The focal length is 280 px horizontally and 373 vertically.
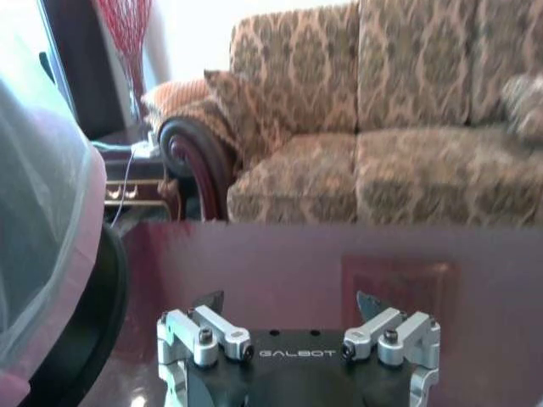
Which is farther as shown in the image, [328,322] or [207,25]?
[207,25]

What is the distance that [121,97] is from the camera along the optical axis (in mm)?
2291

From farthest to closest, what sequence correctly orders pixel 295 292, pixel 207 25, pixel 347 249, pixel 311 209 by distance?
1. pixel 207 25
2. pixel 311 209
3. pixel 347 249
4. pixel 295 292

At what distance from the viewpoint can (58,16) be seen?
1829mm

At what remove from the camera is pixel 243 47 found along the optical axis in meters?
1.610

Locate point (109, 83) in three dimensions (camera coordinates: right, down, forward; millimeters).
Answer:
(-1330, -745, 2195)

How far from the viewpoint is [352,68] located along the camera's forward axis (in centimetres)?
149.7

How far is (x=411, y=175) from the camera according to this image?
97.1 centimetres

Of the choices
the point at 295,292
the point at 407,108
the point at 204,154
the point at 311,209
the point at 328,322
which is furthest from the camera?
the point at 407,108

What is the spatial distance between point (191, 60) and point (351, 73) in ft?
3.931

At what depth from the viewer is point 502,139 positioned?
114.3cm

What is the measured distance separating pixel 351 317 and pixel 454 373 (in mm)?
146

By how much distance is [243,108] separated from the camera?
1257mm

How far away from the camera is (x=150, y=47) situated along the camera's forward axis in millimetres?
2092

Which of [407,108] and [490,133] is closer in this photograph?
[490,133]

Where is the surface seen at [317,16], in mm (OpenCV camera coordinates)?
(234, -782, 1502)

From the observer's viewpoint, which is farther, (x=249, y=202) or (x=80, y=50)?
(x=80, y=50)

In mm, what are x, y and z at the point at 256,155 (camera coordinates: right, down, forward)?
(-85, -181, 1287)

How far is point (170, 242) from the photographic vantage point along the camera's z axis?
720 millimetres

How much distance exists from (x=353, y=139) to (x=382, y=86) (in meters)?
0.269

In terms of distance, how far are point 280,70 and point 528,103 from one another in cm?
111.7

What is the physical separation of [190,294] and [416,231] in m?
0.501

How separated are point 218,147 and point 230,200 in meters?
0.182
